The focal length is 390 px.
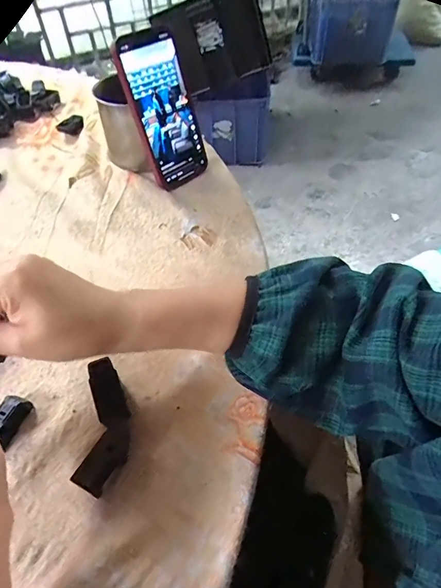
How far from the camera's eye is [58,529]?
0.839 ft

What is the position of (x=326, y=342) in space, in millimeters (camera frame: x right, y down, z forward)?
(81, 37, 299)

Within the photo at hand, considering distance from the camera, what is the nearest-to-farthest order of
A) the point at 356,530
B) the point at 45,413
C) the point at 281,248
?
the point at 45,413
the point at 356,530
the point at 281,248

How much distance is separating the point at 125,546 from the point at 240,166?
2.014m

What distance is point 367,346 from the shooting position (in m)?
0.286

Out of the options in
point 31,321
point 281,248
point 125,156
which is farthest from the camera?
point 281,248

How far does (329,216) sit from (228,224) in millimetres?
1399

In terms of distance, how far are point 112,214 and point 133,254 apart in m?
0.073

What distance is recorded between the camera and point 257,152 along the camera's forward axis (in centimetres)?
199.1

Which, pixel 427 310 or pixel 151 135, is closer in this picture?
pixel 427 310

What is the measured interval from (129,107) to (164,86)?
0.046m

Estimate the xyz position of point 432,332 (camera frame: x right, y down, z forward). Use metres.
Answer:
(0.146, 0.026, 0.269)

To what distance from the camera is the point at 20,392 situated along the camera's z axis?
1.035ft

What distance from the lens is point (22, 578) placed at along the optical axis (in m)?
0.240

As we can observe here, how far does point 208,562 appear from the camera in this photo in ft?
0.799

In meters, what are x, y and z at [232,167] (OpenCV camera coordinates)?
(0.061, -0.670, 2.075)

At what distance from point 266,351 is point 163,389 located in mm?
93

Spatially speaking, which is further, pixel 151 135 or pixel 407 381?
pixel 151 135

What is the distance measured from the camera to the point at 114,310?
255 millimetres

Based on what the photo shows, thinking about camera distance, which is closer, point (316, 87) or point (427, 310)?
point (427, 310)

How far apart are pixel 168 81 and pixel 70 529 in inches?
17.15

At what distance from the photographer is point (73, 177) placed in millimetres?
494

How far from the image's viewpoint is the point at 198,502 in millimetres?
265
